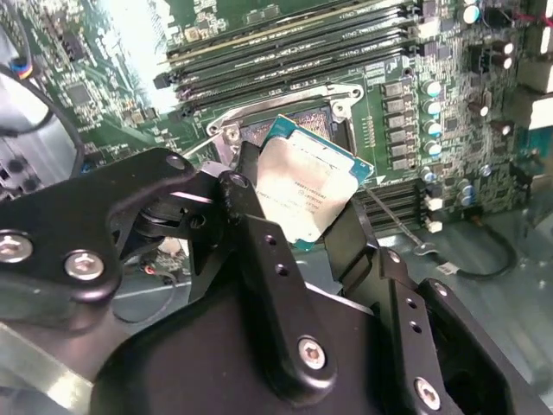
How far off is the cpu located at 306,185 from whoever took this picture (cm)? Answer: About 14.6 cm
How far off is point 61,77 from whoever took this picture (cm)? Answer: About 20.9 cm
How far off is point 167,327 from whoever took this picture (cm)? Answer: About 6.5 cm
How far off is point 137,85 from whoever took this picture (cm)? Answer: About 21.2 cm
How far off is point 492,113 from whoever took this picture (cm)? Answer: About 22.1 cm
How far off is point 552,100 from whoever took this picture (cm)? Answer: About 18.7 cm
